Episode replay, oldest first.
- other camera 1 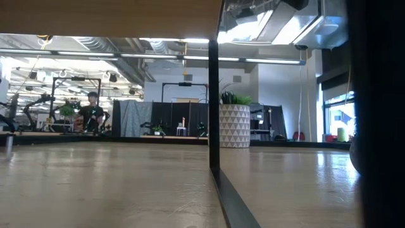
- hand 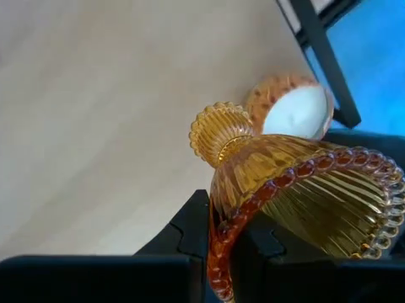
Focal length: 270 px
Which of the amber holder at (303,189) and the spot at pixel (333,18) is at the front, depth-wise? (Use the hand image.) amber holder at (303,189)
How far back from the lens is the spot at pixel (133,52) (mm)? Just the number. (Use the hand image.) 170
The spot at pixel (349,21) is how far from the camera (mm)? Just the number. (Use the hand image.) 1345
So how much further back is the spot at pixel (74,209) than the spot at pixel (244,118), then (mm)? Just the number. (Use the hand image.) 64
